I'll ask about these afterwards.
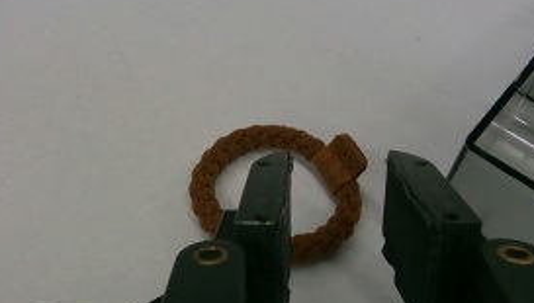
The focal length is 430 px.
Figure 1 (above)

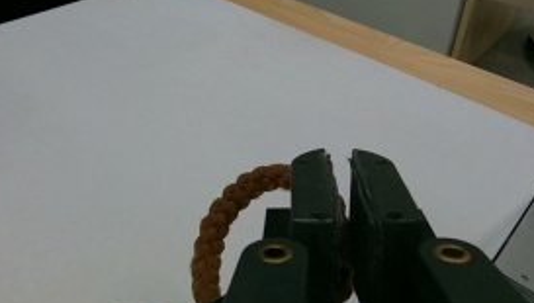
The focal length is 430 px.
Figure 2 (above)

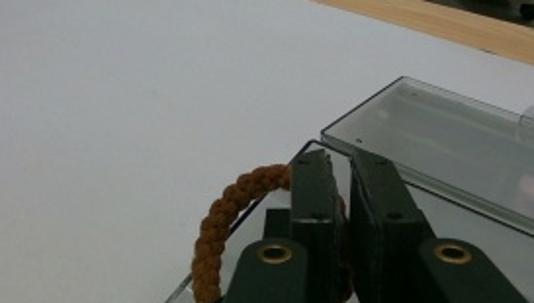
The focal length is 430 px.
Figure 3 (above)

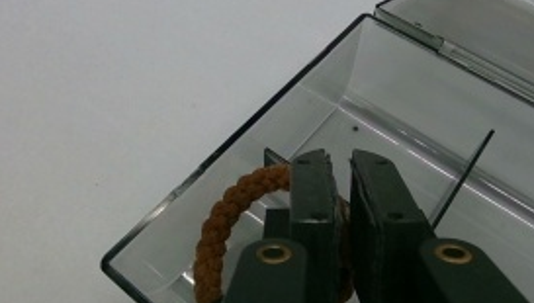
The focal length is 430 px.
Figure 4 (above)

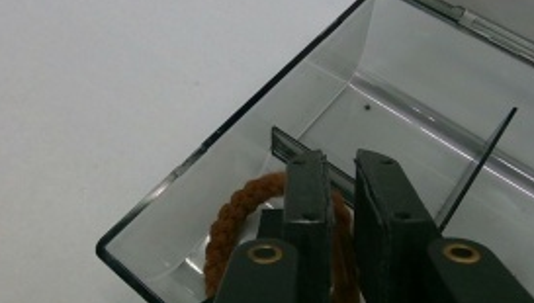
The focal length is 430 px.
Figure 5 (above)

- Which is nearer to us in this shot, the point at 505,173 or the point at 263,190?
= point at 263,190
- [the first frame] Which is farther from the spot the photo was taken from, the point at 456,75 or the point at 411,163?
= point at 456,75
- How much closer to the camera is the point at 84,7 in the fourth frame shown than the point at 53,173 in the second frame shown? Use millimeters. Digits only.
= 73
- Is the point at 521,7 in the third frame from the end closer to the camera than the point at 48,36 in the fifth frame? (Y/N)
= N.
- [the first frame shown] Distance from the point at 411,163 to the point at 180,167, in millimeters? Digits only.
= 86
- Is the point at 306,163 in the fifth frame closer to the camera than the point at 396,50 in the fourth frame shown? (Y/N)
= Y.
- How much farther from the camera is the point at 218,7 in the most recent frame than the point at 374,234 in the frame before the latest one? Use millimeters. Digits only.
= 127
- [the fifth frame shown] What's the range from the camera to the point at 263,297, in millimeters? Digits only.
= 60
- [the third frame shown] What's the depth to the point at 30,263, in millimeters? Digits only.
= 212
